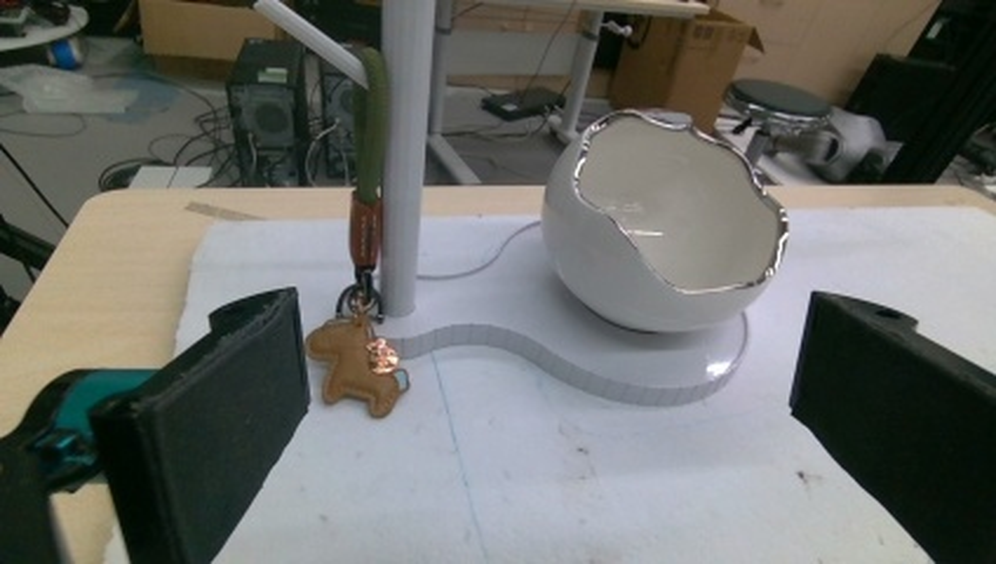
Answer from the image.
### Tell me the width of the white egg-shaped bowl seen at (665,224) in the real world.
12.7 cm

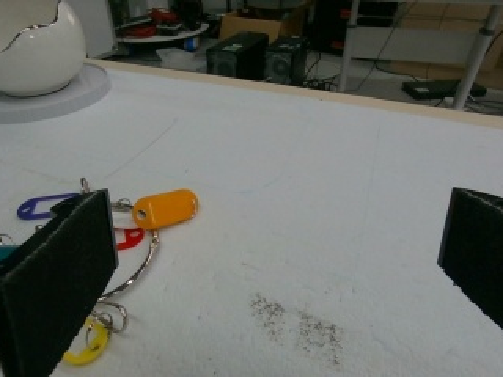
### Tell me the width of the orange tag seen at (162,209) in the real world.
2.2 cm

